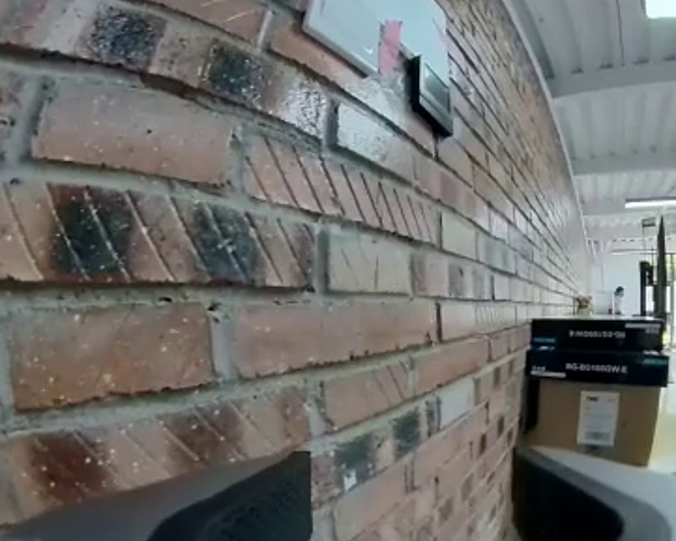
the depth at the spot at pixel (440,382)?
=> roughly 12.7 inches
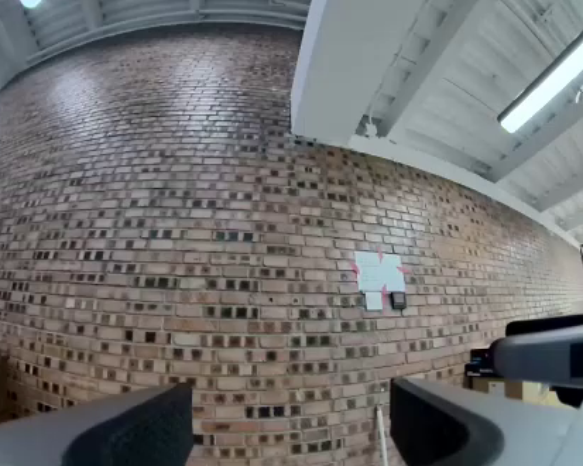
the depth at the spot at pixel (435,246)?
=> roughly 49.1 inches
